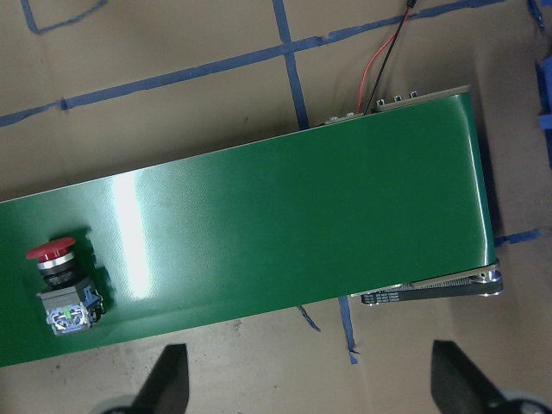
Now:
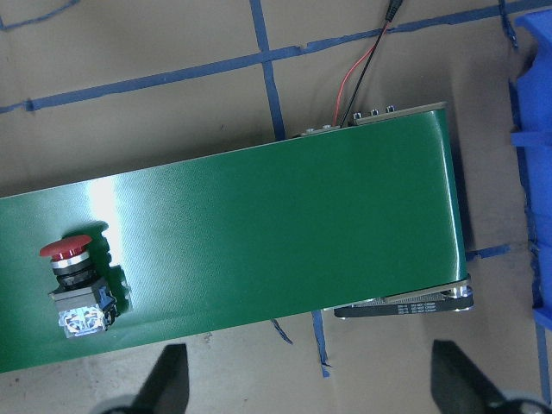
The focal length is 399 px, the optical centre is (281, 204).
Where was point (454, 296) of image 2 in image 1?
[483, 281]
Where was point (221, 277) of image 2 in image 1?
[249, 265]
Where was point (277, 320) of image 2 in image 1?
[302, 308]
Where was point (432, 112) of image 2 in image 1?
[456, 96]
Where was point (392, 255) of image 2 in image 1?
[419, 241]
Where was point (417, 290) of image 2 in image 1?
[443, 275]
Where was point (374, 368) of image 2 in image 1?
[402, 355]
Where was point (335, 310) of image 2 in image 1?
[363, 297]
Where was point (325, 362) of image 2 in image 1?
[353, 349]
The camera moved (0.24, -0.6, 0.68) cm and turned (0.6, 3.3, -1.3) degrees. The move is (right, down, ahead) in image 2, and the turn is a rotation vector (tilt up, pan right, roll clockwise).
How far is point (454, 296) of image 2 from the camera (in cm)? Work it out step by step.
In image 1: (483, 281)
Lens distortion: small
With the camera's turn undone = (483, 281) rotated by (-0.6, -3.3, 1.3) degrees = (454, 287)
Shift in y = 287 - 296 = -9 px, too small to triangulate
Depth ≈ 35.0 cm
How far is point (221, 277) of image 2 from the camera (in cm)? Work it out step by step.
In image 1: (249, 265)
Lens distortion: small
With the camera's turn undone = (249, 265) rotated by (-0.6, -3.3, 1.3) degrees = (224, 269)
Shift in y = 269 - 277 = -8 px, too small to triangulate
Depth ≈ 34.3 cm
